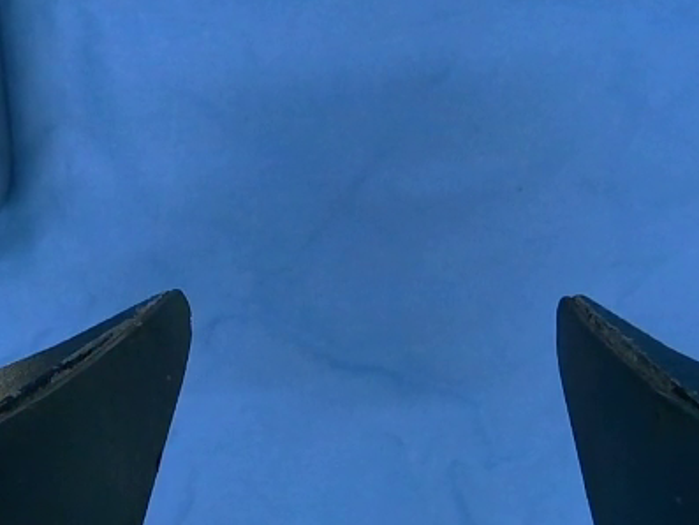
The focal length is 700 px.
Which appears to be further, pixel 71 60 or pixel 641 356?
pixel 71 60

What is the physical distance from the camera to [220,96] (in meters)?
0.260

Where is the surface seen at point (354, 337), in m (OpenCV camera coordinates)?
(0.003, 0.031, 0.290)

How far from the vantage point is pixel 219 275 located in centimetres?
27.8

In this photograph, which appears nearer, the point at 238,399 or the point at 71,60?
the point at 71,60

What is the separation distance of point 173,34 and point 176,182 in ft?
0.179

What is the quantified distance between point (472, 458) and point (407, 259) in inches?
3.84

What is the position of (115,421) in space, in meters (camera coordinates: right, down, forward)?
(-0.038, 0.026, 0.115)

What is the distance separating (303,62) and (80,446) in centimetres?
18.8

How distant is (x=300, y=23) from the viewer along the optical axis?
25.6cm

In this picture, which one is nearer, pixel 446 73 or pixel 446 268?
pixel 446 73

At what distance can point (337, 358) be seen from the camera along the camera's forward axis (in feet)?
0.956

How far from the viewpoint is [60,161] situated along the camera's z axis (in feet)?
0.858

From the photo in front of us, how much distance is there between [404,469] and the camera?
0.308m

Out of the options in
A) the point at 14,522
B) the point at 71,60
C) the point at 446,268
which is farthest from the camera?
the point at 446,268

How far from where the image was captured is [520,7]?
261 mm

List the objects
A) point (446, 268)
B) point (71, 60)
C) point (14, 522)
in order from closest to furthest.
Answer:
point (14, 522)
point (71, 60)
point (446, 268)

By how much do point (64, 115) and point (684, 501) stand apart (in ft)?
0.793

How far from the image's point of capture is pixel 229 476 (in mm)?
301

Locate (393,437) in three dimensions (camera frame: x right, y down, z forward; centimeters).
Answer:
(1.9, 7.6, 30.3)

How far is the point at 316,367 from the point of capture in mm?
291

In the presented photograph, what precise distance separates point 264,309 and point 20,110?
116 mm

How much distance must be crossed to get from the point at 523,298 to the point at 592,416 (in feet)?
0.567
